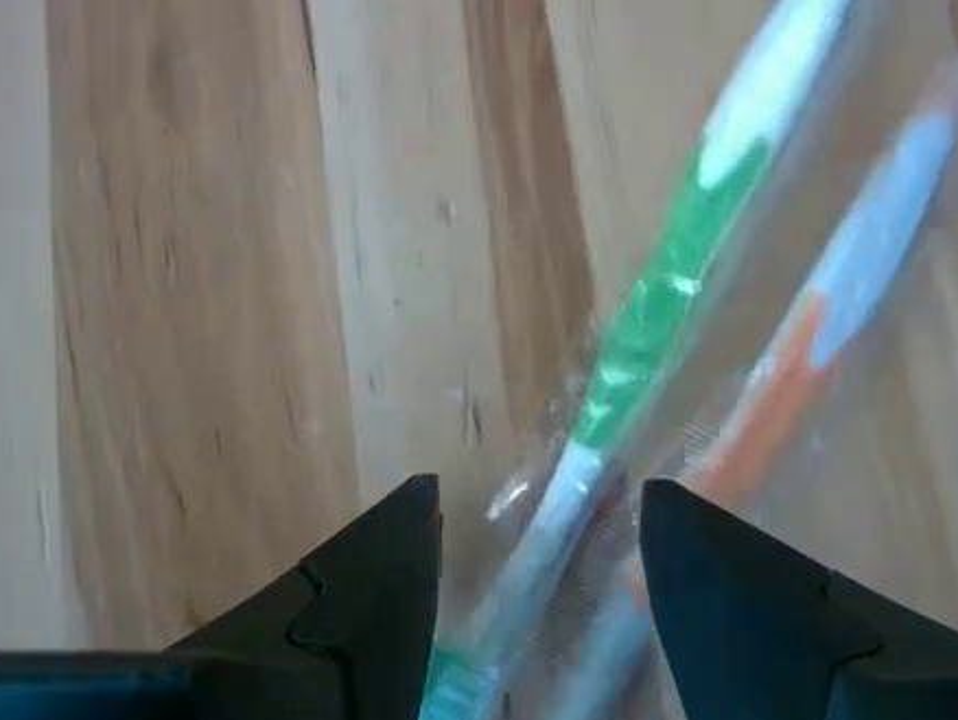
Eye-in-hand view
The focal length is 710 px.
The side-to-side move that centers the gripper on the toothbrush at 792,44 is 5.0 centimeters to the right.
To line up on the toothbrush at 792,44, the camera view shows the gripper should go up.
